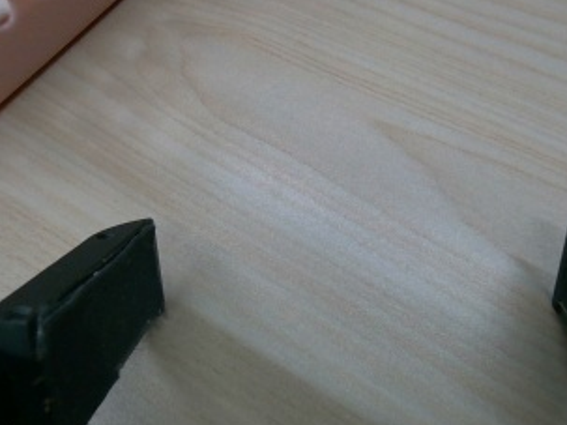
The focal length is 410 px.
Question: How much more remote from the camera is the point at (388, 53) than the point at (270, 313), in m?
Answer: 0.031 m

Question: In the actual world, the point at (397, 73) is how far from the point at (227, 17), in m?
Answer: 0.064 m

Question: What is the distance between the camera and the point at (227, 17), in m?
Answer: 0.146 m

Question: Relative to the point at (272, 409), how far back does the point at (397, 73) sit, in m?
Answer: 0.036 m

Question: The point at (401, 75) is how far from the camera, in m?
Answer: 0.128 m

